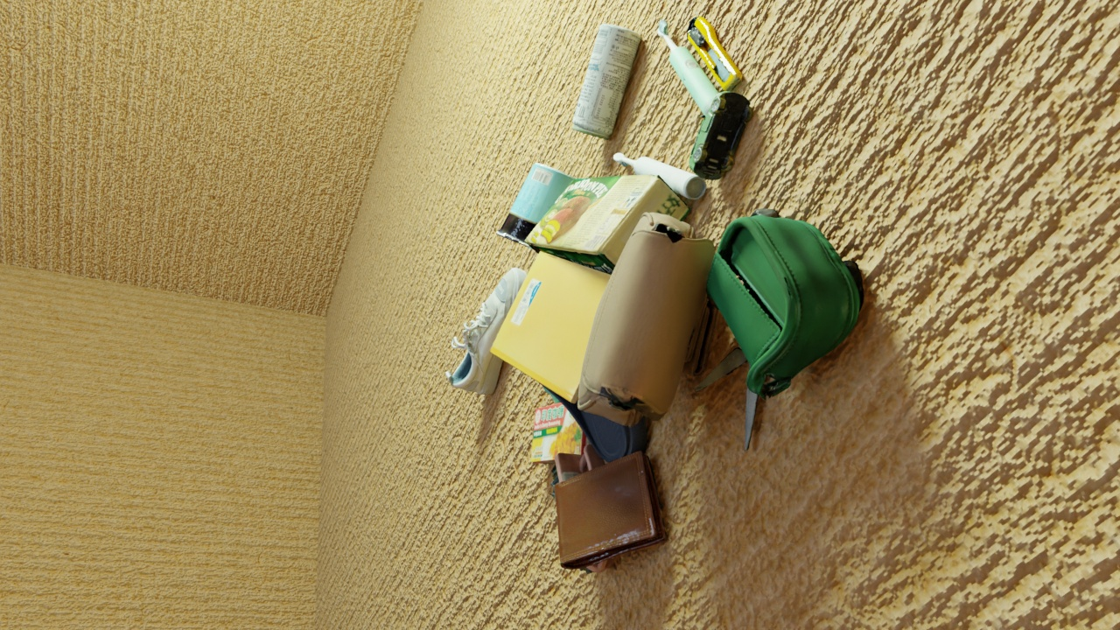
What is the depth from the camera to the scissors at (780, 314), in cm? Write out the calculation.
Edges: (829, 241), (696, 390)
Real size across the line of sight ≈ 18.1 cm
Apparent size = √((829 − 696)² + (390 − 241)²) = 200 px
Focal length ≈ 800 px
Depth = focal length × real size / apparent size = 800 × 18.1 / 200 = 72.4 cm
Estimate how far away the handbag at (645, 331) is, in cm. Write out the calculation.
Edges: (684, 222), (613, 422)
Real size across the line of sight ≈ 20.0 cm
Apparent size = √((684 − 613)² + (422 − 222)²) = 212 px
Depth = focal length × real size / apparent size = 800 × 20.0 / 212 = 75.5 cm
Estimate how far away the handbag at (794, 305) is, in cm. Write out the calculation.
Edges: (731, 221), (797, 375)
Real size across the line of sight ≈ 13.9 cm
Apparent size = √((797 − 731)² + (375 − 221)²) = 168 px
Depth = focal length × real size / apparent size = 800 × 13.9 / 168 = 66.2 cm
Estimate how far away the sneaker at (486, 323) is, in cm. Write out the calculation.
Edges: (512, 268), (478, 394)
Real size across the line of sight ≈ 22.0 cm
Apparent size = √((512 − 478)² + (394 − 268)²) = 131 px
Depth = focal length × real size / apparent size = 800 × 22.0 / 131 = 134.4 cm
